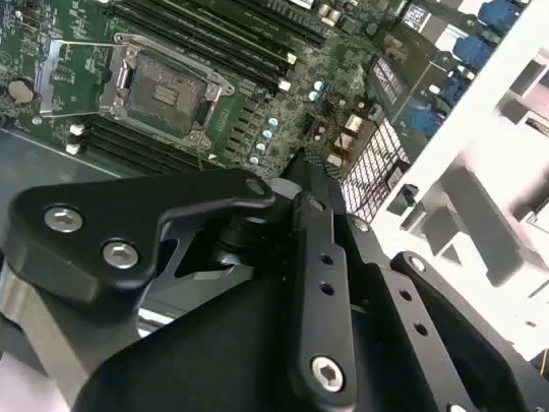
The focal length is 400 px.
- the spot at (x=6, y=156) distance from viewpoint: 34.2 cm
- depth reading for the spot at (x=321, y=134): 35.2 cm
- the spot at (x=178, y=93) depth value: 34.1 cm
